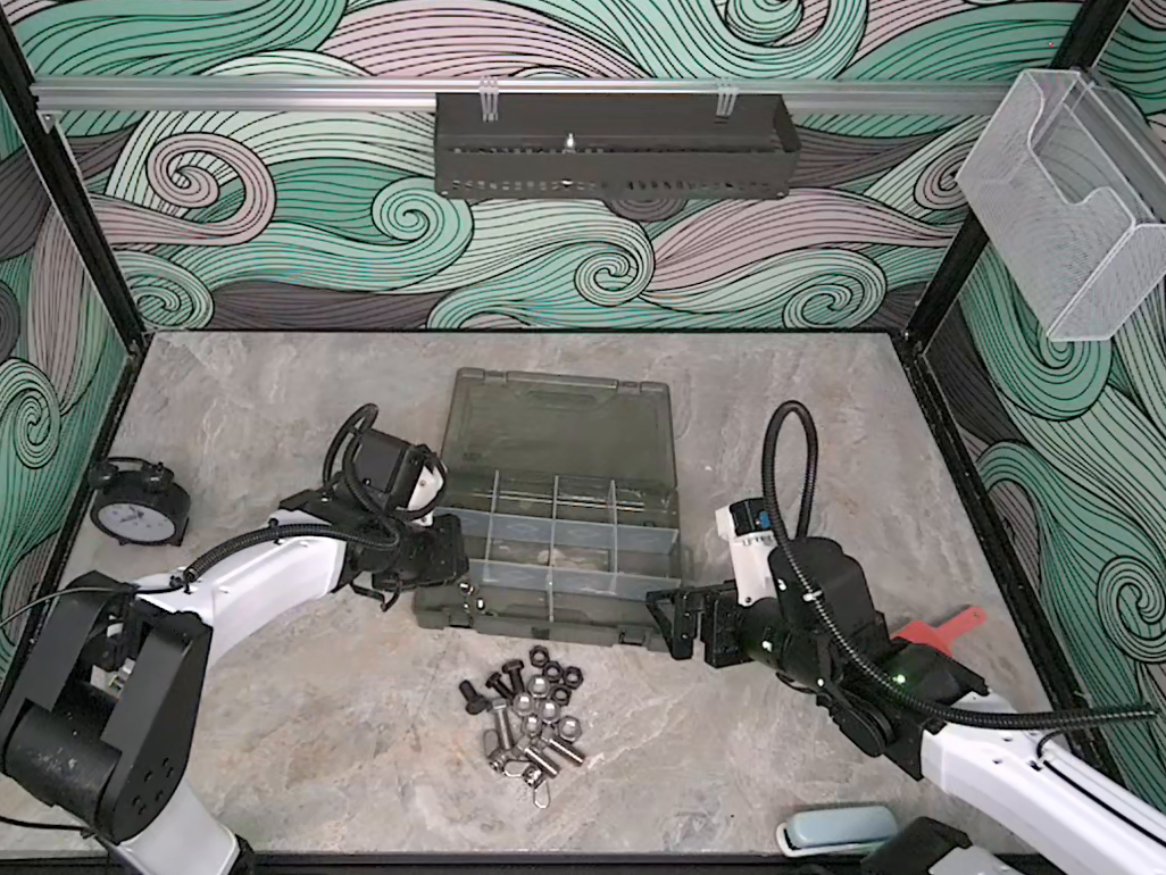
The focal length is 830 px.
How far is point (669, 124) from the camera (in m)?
0.972
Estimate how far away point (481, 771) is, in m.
0.841
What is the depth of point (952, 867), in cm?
63.5
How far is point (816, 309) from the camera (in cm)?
125.0
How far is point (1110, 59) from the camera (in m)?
0.901
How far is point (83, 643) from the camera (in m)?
0.471
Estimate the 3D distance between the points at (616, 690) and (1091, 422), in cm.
61.8
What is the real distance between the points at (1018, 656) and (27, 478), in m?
1.171
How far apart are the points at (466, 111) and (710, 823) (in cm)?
80.4
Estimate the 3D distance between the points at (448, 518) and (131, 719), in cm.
40.5
